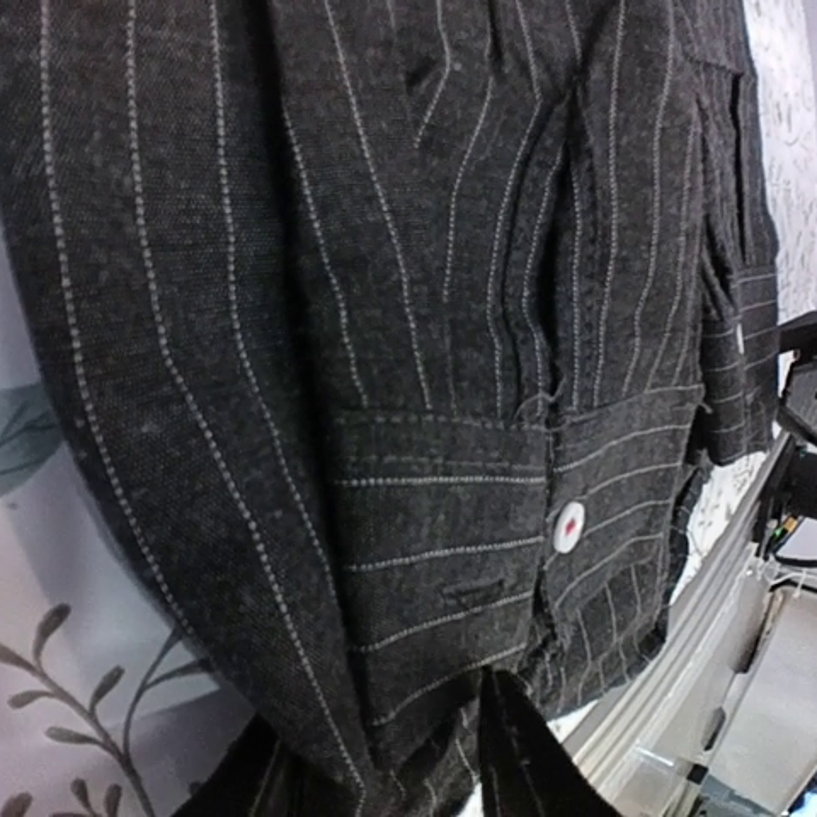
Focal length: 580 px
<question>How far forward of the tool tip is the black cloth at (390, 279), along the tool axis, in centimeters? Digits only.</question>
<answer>1.7</answer>
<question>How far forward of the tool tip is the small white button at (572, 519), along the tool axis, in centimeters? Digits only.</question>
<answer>3.8</answer>
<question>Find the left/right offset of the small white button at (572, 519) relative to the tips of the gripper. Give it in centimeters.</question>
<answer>right by 3.9</answer>
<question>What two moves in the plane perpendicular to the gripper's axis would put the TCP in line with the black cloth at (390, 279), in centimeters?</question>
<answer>left by 0.1, up by 6.8</answer>
